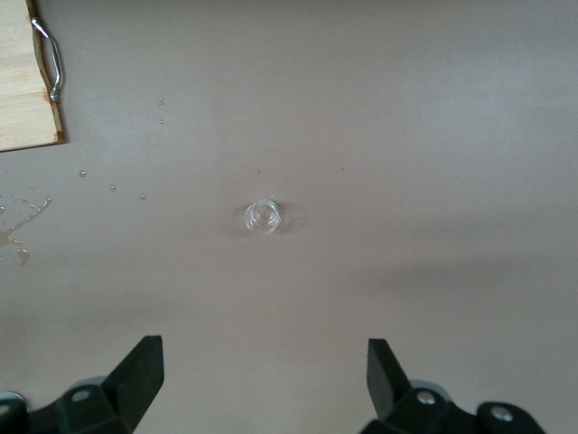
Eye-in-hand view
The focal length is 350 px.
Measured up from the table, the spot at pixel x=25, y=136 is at 1.6 cm.
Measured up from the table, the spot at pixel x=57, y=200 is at 0.0 cm.
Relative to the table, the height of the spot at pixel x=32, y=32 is 1.6 cm.
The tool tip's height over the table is 40.2 cm.
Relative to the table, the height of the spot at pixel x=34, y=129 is 1.6 cm.
